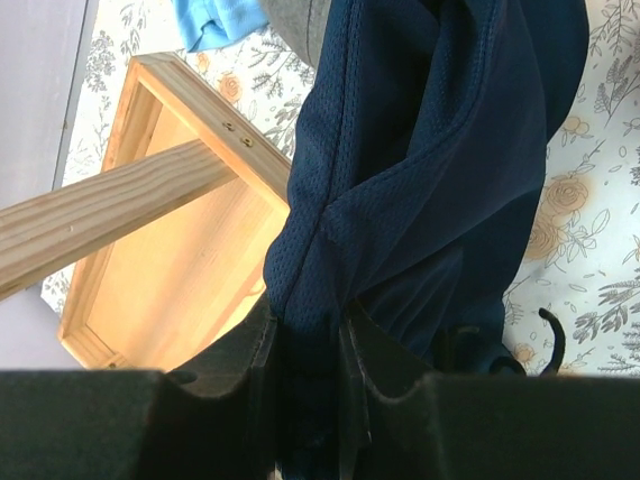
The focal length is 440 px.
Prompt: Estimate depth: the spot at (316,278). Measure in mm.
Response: 111 millimeters

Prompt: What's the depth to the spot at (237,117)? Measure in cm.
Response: 42.6 centimeters

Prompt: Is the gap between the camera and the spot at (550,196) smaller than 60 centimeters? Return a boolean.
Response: True

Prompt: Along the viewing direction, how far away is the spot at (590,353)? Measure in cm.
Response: 36.7 centimeters

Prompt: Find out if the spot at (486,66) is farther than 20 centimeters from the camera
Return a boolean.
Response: False

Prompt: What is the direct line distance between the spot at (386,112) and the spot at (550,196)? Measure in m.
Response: 0.252 meters

